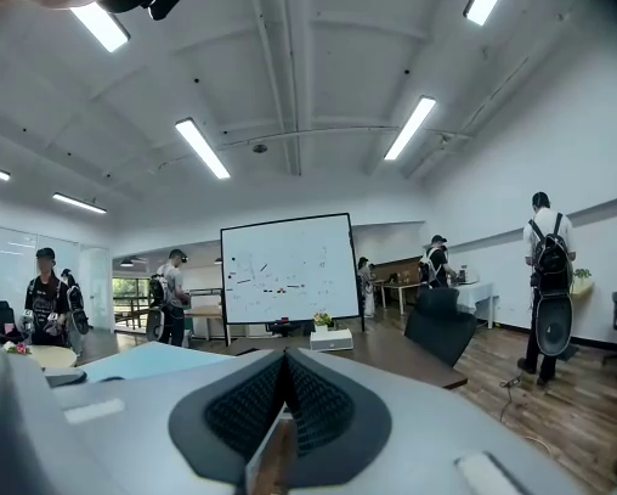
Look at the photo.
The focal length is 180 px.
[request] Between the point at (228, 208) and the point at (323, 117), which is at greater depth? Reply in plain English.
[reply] The point at (228, 208) is the farther one.
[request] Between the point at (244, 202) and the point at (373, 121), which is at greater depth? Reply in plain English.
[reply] The point at (244, 202) is the farther one.
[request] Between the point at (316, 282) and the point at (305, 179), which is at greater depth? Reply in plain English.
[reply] The point at (305, 179) is the farther one.
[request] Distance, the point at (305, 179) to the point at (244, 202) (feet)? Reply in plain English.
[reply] Just about 4.6 ft.
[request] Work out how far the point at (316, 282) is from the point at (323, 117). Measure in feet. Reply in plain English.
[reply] Straight line: 8.5 ft.
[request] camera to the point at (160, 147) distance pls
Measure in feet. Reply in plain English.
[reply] 8.5 ft, roughly.
